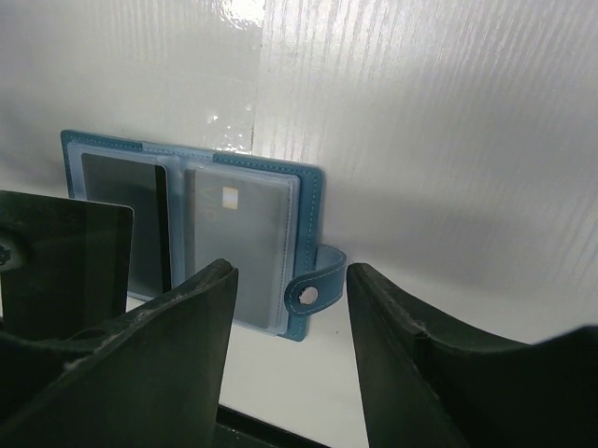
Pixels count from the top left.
I'd like the distance from the camera to point (389,339). Answer in centimetres.
Answer: 8.3 centimeters
I'd like the distance from the camera to point (482,41). Answer in centimetres.
Answer: 14.2 centimeters
I'd like the distance from the camera to point (519,87). Answer in centimetres.
Answer: 14.3 centimeters
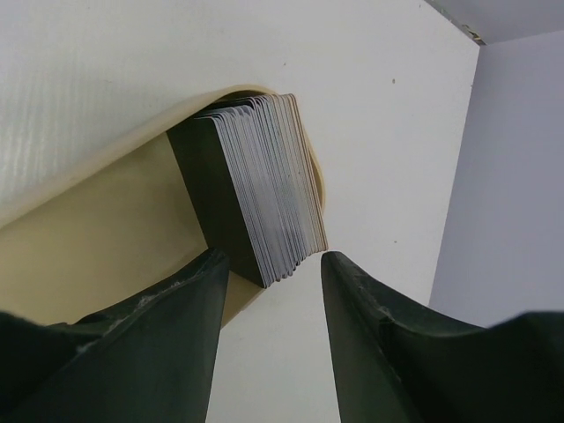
I'd like the distance from the camera to point (164,336). Answer in centimetres.
Answer: 6.8 centimeters
I'd like the distance from the camera to point (333,45). Answer in centimetres.
Answer: 24.6 centimeters
I'd like the distance from the camera to point (356,78). Answer in centimetres.
Answer: 26.7 centimeters
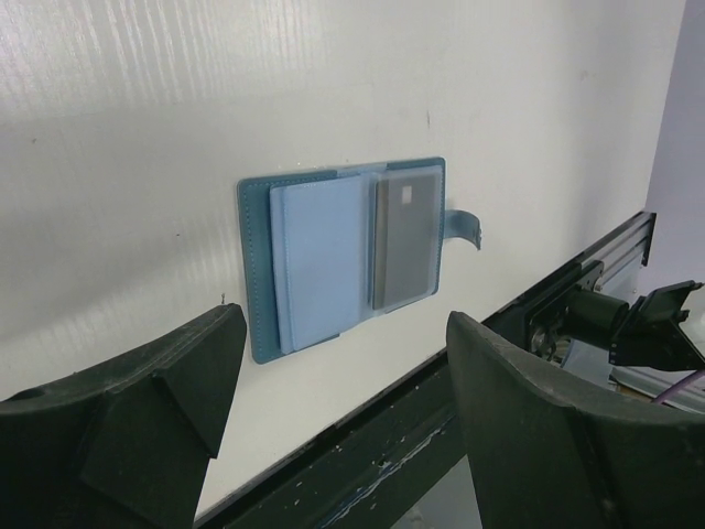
I'd like the distance from the camera to point (529,121). Answer in centimetres.
Answer: 37.1 centimeters
I'd like the distance from the camera to point (141,495). Answer in centimetres.
Answer: 8.2 centimeters
I'd like the distance from the camera to point (186,95). Answer in centimetres.
Answer: 18.2 centimeters
